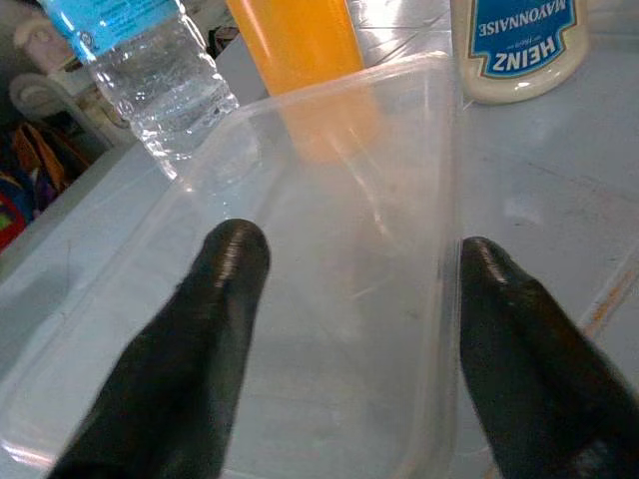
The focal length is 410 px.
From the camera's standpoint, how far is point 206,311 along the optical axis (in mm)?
66

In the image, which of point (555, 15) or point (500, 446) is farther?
point (555, 15)

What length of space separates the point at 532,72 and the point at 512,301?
141 millimetres

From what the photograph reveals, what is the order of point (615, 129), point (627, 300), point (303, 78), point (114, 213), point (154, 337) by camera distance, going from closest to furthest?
point (154, 337), point (627, 300), point (615, 129), point (303, 78), point (114, 213)

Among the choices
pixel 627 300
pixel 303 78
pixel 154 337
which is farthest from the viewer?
pixel 303 78

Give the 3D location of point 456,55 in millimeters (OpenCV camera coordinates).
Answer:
(62, -81, 181)

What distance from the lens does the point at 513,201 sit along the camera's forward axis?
142 mm

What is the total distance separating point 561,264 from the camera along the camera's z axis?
117mm

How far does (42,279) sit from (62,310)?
5.6cm

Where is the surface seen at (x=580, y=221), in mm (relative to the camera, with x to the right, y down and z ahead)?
(82, -4, 126)

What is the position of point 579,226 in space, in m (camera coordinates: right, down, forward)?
(0.081, -0.003, 0.125)

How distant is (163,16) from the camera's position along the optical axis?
19.2 cm

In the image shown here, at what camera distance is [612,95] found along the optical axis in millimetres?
163

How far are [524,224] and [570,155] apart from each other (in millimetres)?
39

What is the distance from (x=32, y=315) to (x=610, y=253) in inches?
10.82

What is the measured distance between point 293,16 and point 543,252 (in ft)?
0.452

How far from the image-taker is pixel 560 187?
0.455ft

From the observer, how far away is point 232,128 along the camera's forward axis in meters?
0.217

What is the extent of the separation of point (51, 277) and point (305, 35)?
21.5 centimetres

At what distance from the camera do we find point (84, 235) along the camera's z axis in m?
0.282

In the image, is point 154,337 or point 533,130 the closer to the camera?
point 154,337

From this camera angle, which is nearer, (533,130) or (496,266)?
(496,266)

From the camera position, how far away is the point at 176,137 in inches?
8.49
